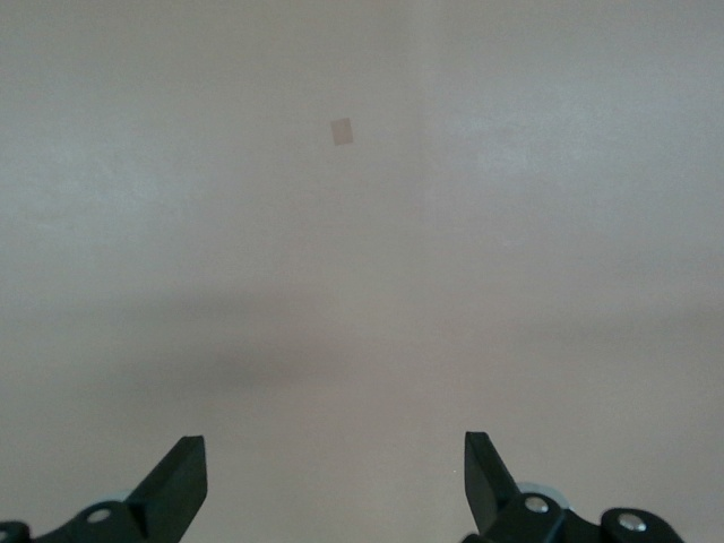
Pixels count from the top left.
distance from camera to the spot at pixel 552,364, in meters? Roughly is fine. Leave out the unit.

0.57

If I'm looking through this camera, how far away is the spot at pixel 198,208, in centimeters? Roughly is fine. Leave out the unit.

54

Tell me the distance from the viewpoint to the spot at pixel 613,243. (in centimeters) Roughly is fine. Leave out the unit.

54

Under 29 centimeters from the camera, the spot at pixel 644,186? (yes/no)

No

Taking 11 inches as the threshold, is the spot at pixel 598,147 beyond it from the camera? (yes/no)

Yes

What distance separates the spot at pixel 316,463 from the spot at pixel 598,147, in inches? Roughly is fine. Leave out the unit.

21

